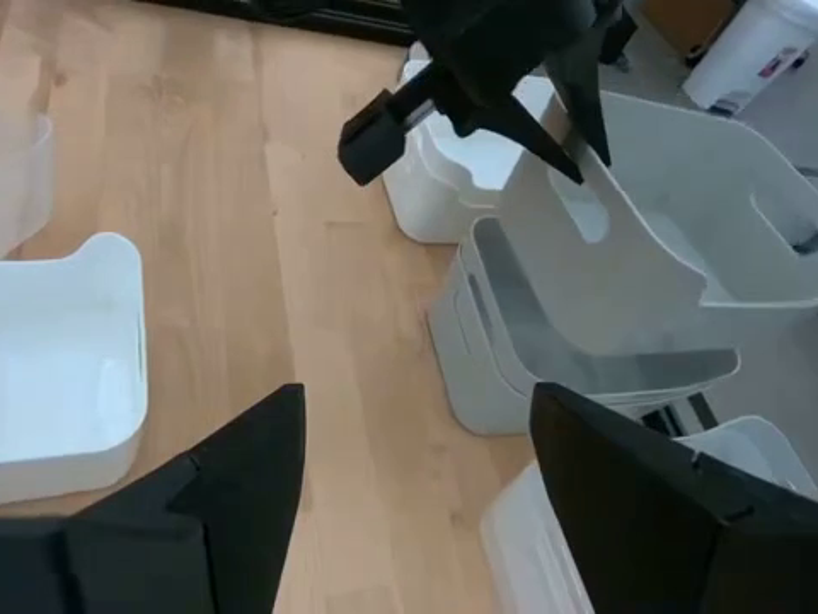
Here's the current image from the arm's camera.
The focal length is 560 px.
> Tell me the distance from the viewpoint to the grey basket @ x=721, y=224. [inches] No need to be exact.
16 inches.
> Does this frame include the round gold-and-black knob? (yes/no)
No.
